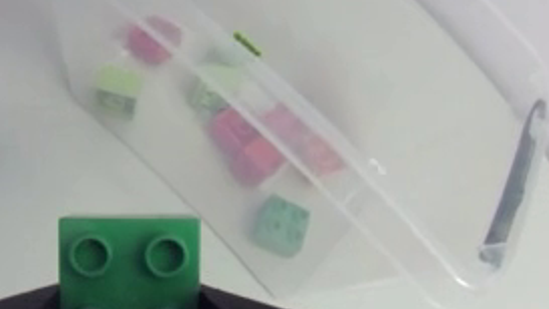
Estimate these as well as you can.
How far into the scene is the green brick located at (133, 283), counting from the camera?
The green brick located at (133, 283) sits about 9.2 centimeters away.
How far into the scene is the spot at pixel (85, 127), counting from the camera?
The spot at pixel (85, 127) sits about 31.1 centimeters away.
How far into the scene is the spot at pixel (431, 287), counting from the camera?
The spot at pixel (431, 287) sits about 15.5 centimeters away.
